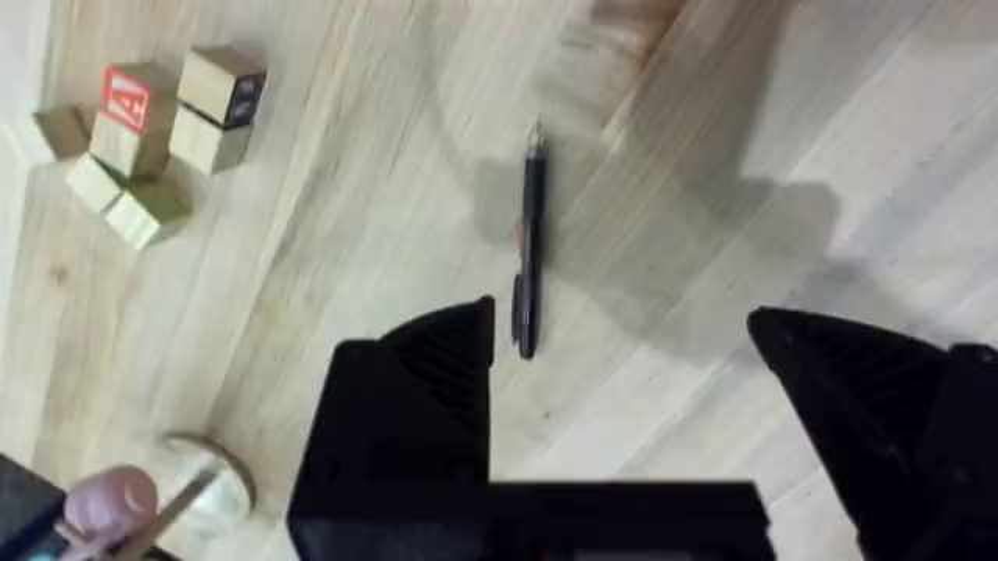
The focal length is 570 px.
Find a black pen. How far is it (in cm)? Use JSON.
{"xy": [530, 248], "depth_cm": 32.4}
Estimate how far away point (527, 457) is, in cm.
39.6
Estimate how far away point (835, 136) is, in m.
0.277
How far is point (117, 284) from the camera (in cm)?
41.5
